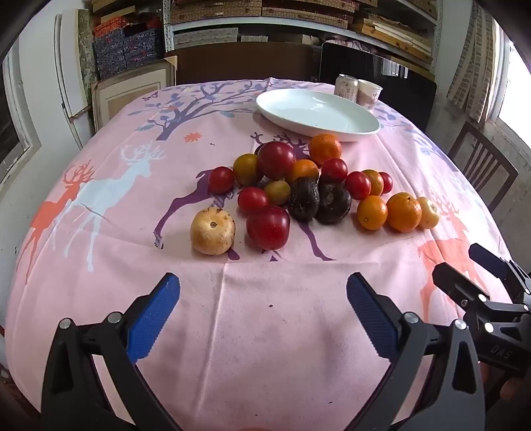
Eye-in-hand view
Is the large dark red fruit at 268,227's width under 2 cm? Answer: no
